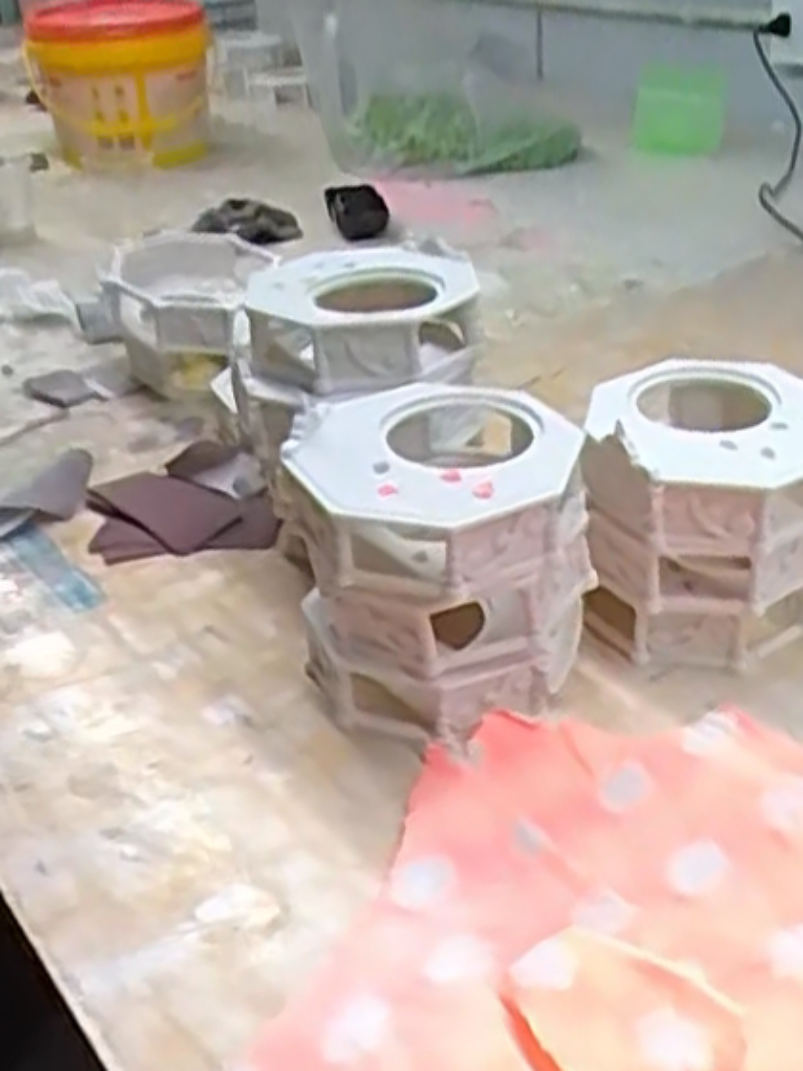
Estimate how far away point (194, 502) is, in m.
0.68
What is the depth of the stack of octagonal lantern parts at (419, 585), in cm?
52.5
